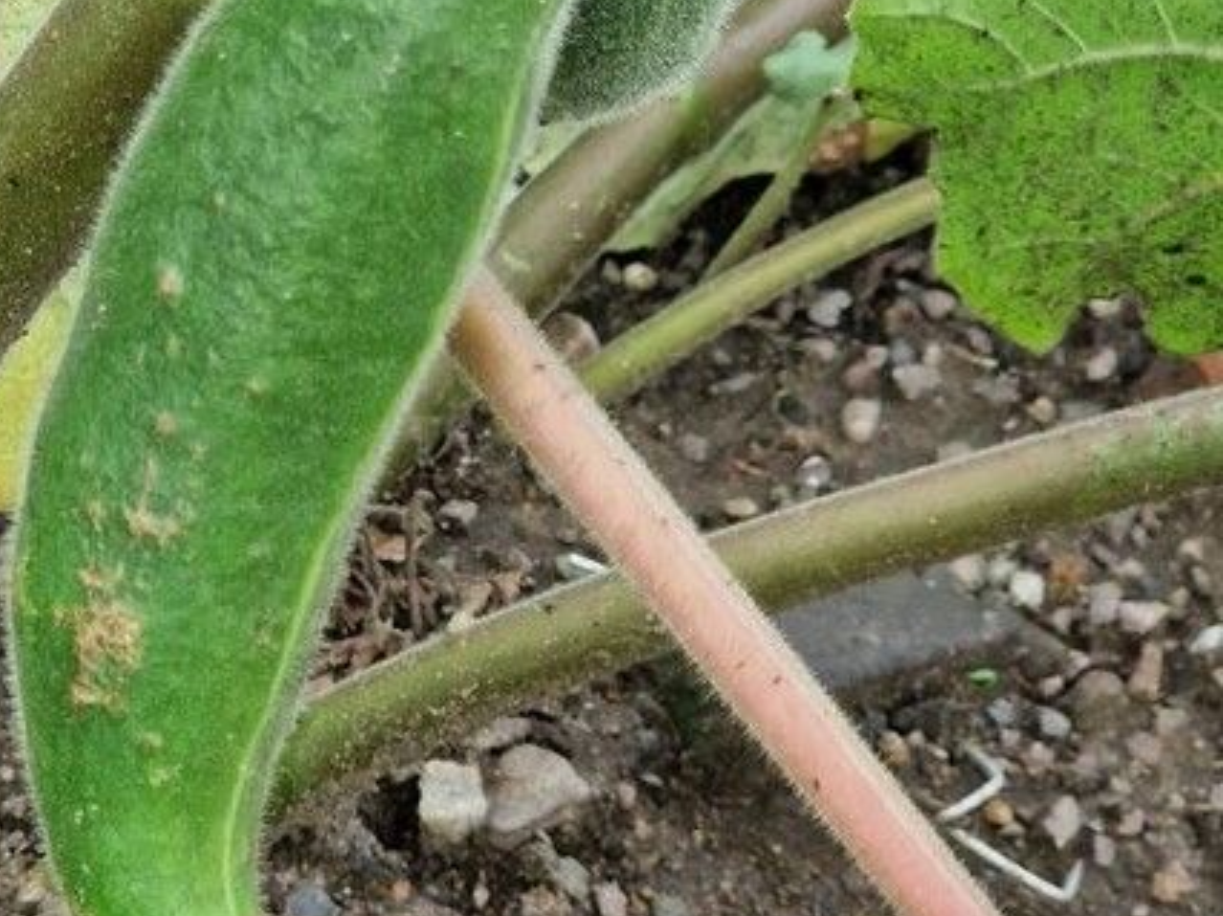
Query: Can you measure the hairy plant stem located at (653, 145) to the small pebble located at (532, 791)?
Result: A straight line from the hairy plant stem located at (653, 145) to the small pebble located at (532, 791) would be 9.2cm long.
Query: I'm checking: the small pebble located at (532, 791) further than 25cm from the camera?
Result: yes
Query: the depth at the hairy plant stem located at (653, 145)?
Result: The range from the camera to the hairy plant stem located at (653, 145) is 59.0cm.
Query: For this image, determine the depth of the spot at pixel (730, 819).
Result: The camera is separated from the spot at pixel (730, 819) by 56.7cm.
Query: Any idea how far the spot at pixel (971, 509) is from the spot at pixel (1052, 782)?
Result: The real-world distance between the spot at pixel (971, 509) and the spot at pixel (1052, 782) is approximately 10.8cm.
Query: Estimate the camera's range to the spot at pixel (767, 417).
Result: By my estimate, the spot at pixel (767, 417) is 62.5cm from the camera.
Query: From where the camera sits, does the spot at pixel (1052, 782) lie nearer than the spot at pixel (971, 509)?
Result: no
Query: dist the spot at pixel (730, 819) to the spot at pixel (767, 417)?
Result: Between the spot at pixel (730, 819) and the spot at pixel (767, 417), the distance is 7.8cm.
